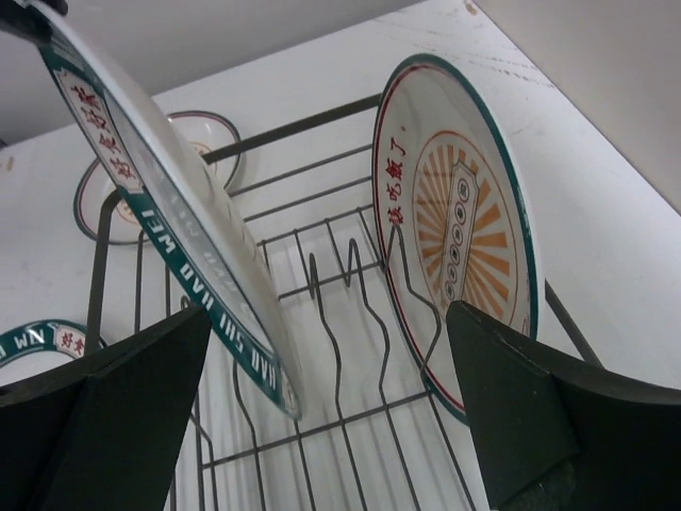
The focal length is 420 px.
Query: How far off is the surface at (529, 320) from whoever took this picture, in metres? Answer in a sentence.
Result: Looking through the camera, the surface at (529, 320) is about 0.158 metres away.
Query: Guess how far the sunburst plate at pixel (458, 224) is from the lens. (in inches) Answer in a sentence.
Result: From the viewpoint of this photo, the sunburst plate at pixel (458, 224) is 9.1 inches away.
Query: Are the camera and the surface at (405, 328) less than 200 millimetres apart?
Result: No
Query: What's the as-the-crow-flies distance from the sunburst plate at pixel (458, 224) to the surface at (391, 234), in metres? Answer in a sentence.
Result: The real-world distance between the sunburst plate at pixel (458, 224) and the surface at (391, 234) is approximately 0.093 metres.
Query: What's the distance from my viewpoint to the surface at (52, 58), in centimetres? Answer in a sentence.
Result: In camera coordinates, the surface at (52, 58) has a depth of 16.2 centimetres.
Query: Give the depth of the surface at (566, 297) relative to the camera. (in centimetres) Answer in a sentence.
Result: Measured from the camera, the surface at (566, 297) is 31.5 centimetres away.
